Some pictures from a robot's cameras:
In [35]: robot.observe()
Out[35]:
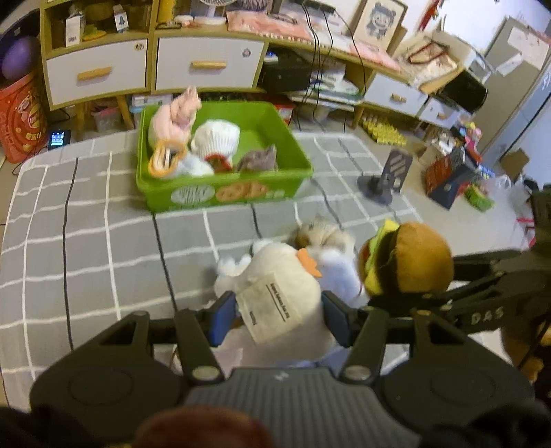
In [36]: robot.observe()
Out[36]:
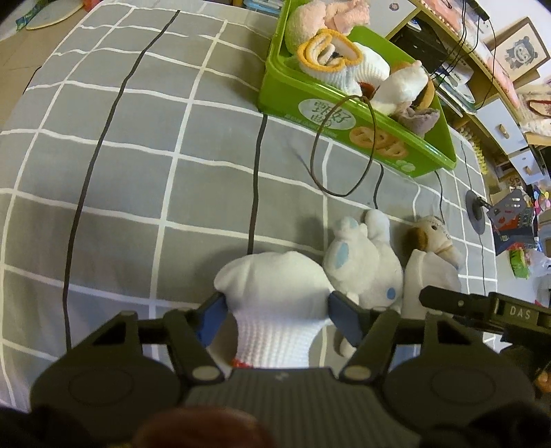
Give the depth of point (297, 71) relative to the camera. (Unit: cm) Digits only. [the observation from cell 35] 82.7
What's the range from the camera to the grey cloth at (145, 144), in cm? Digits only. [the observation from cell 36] 17.9
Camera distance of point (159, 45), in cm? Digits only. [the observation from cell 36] 19.9
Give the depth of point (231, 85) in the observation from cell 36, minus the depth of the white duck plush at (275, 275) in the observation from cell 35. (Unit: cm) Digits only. 8.0
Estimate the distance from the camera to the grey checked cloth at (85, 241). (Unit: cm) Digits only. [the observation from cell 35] 26.9
